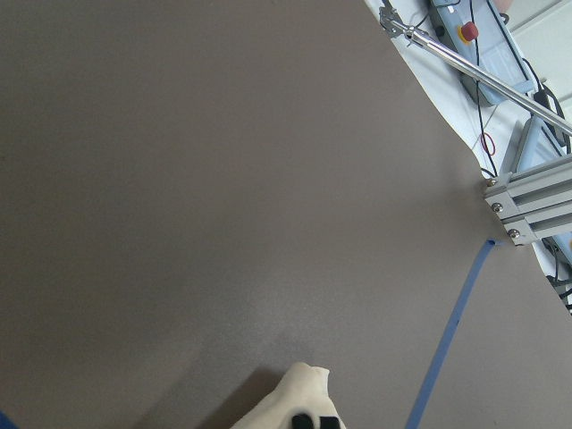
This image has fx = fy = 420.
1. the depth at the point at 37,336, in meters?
Around 0.165 m.
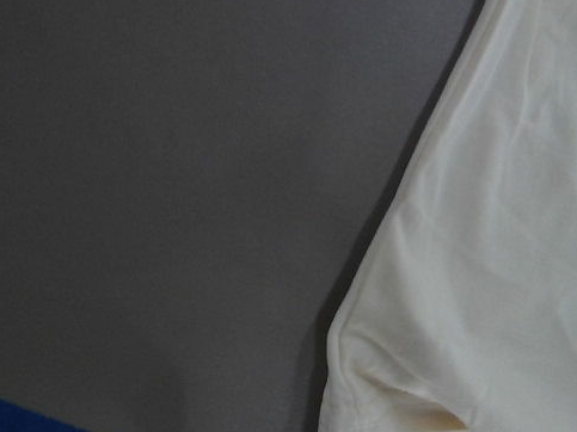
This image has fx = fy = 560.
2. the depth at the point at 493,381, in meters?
Around 0.190 m.
